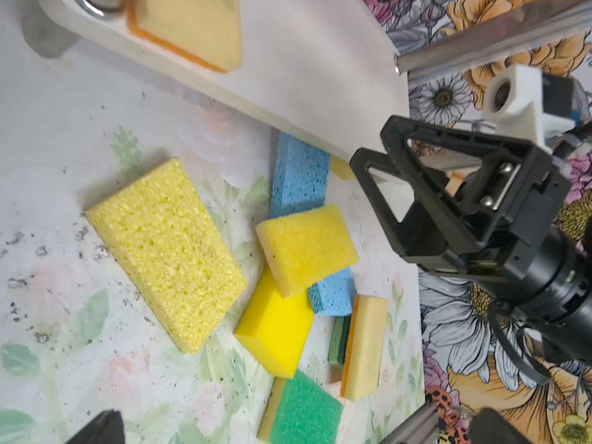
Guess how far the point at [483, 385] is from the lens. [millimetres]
Depth: 744 millimetres.
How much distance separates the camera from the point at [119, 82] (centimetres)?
The point at [119, 82] sits about 26.1 centimetres away.
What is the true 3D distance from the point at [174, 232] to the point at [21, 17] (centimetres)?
Approximately 14.8 centimetres.
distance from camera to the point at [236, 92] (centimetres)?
26.2 centimetres, roughly.
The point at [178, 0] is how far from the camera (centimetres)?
Roughly 19.9 centimetres from the viewpoint.
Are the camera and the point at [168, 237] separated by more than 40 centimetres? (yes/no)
No.
